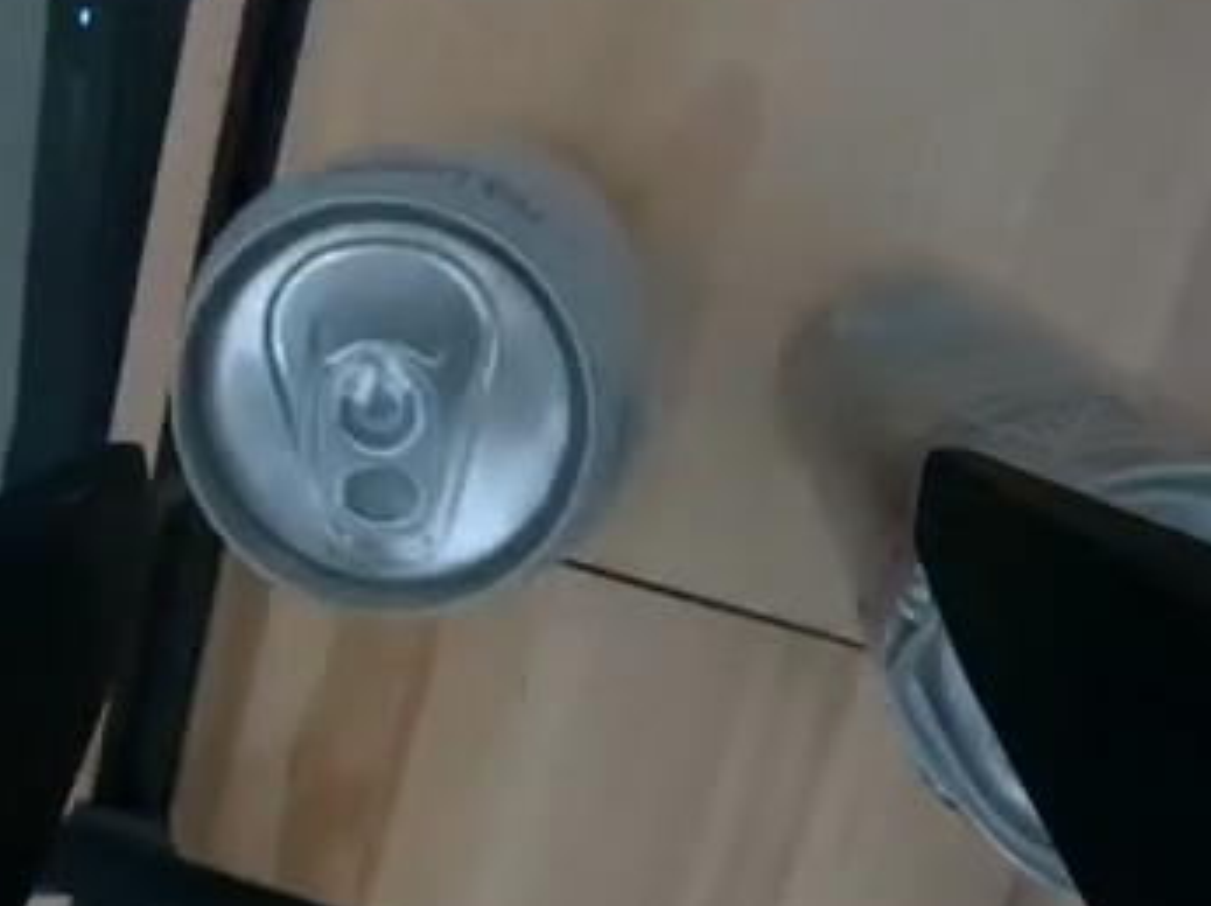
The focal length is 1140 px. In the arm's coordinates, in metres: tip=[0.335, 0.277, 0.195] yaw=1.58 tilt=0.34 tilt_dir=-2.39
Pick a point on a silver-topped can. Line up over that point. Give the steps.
Silver-topped can: at (411, 383)
Where the gripper would land: (591, 429)
Gap right in the image: about -0.022 m
Gap up in the image: about 0.006 m
Image right, in the arm's axes = (cos(yaw), sin(yaw)) = (cos(1.58), sin(1.58)) = (-0.009, 1.000)
Image up, in the arm's axes = (-sin(yaw), cos(yaw)) = (-1.000, -0.009)
Move = gap right * image right + gap up * image up = -0.022 * (-0.009, 1.000) + 0.006 * (-1.000, -0.009) = (-0.006, -0.022) m
New position = tip + move = (0.335, 0.277) + (-0.006, -0.022) = (0.329, 0.255) m
Length of the move = sqrt((-0.006)^2 + (-0.022)^2) = 0.023 m
Lined up before the move (within 0.02 m)? 0.023 >= 0.02, so no
